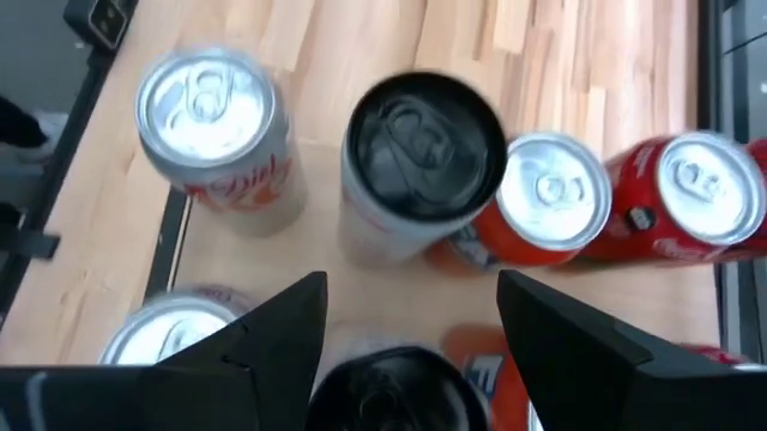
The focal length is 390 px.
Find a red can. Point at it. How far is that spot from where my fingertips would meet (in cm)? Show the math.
Where the fingertips would meet: pixel (418, 284), depth ≈ 10.9 cm
Red can: pixel (688, 183), depth ≈ 17.9 cm
Ahead = object depth - fingertip depth = 17.9 - 10.9 = 7.0 cm
Right of the fingertips ≈ 13.3 cm
Down from the fingertips ≈ -3.5 cm
Straight-line distance = sqrt(ahead^2 + right^2 + down^2) = sqrt(7.0^2 + 13.3^2 + (-3.5)^2) = 15.4 cm
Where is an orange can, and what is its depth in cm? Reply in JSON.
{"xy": [542, 219], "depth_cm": 16.7}
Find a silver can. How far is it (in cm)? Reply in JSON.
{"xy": [182, 316], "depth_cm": 14.0}
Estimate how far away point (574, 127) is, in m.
0.490
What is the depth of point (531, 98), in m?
0.490
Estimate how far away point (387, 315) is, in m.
0.268
